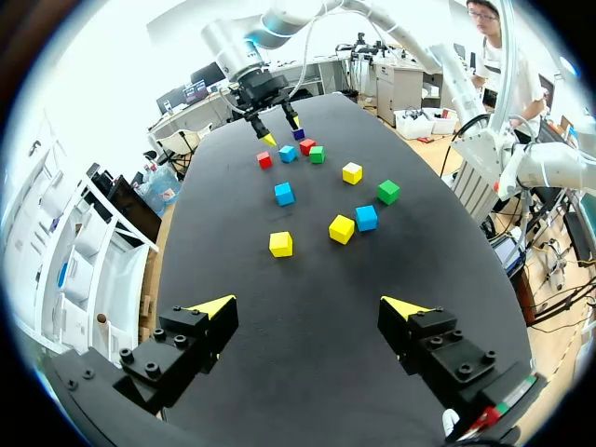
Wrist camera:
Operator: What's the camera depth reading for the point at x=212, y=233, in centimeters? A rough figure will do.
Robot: 39 cm
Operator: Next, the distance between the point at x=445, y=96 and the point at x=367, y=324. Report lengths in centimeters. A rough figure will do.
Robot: 262 cm
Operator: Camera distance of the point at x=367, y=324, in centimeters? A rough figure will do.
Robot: 24 cm
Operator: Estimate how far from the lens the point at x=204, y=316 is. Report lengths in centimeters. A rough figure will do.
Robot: 8 cm
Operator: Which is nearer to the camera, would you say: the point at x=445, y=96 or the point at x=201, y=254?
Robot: The point at x=201, y=254
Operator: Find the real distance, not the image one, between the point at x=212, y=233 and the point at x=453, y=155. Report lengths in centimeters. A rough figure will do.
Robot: 209 cm
